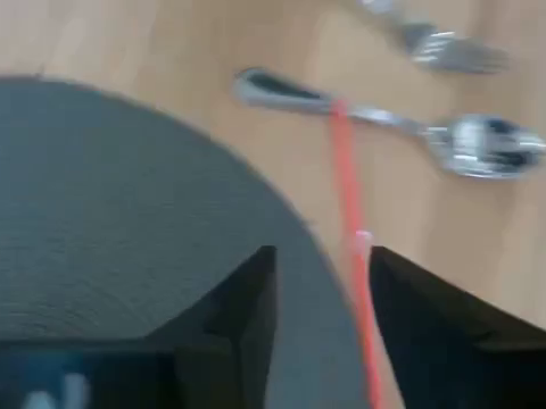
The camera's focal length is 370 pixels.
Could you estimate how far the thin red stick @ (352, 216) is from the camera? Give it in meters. 0.216
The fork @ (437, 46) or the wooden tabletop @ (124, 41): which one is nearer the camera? wooden tabletop
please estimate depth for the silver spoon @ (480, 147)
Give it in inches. 9.3
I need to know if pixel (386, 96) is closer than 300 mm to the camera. Yes.
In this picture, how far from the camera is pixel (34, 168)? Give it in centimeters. 19.4
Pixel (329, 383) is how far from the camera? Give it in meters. 0.194
